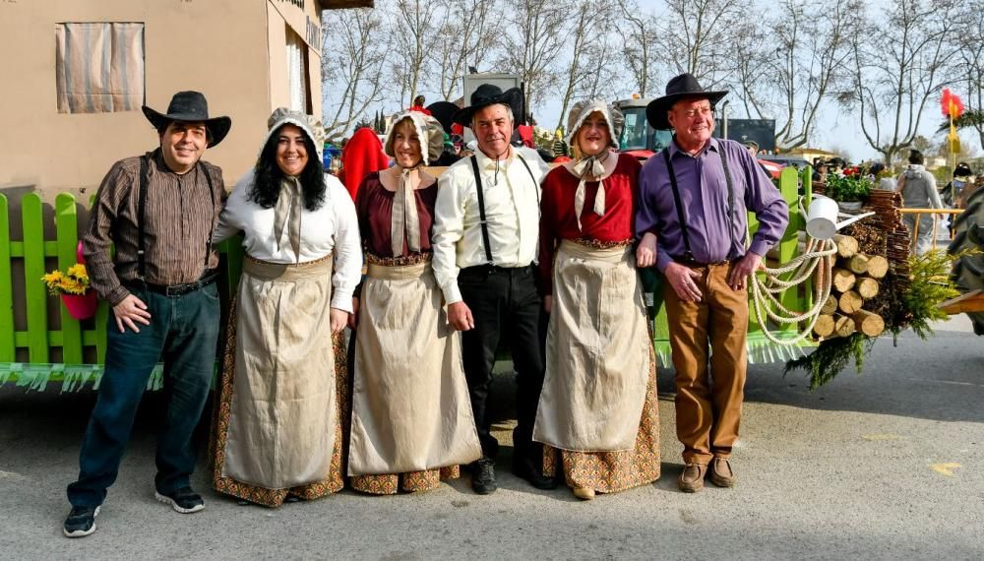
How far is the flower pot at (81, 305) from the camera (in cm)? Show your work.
Endpoints: (60, 299), (98, 299)
Real size ≈ 19.8 cm
Size in pixels = 98 - 60 = 38 px
Focal length ≈ 820 px
Distance = focal length · real size / size in pixels = 820 · 19.8 / 38 = 427.3 cm
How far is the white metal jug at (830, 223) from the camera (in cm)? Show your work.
Endpoints: (807, 213), (875, 213)
Real size ≈ 38.2 cm
Size in pixels = 875 - 807 = 68 px
Distance = focal length · real size / size in pixels = 820 · 38.2 / 68 = 460.6 cm
